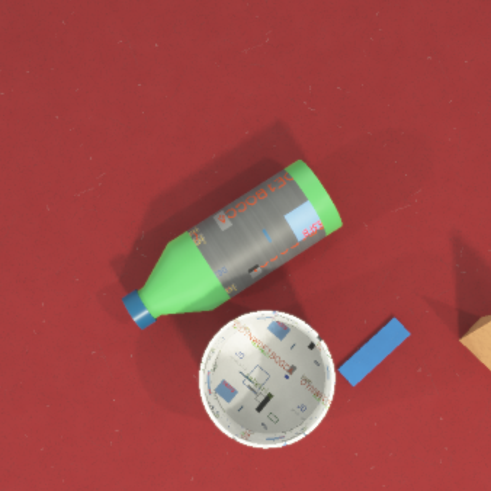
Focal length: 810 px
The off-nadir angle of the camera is 9°.
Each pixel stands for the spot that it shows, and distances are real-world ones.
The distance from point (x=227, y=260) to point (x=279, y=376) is 11 cm.
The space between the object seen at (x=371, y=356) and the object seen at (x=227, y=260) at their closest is 9 cm.
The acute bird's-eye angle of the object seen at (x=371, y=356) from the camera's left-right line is 42°.
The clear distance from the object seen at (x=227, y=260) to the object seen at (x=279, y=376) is 2 cm.
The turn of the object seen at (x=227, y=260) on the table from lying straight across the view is 33°.
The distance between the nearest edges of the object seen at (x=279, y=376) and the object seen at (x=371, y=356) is 1 cm.
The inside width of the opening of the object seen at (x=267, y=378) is 9 cm.
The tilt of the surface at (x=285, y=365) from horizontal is 0°.
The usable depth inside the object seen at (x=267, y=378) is 8 cm.
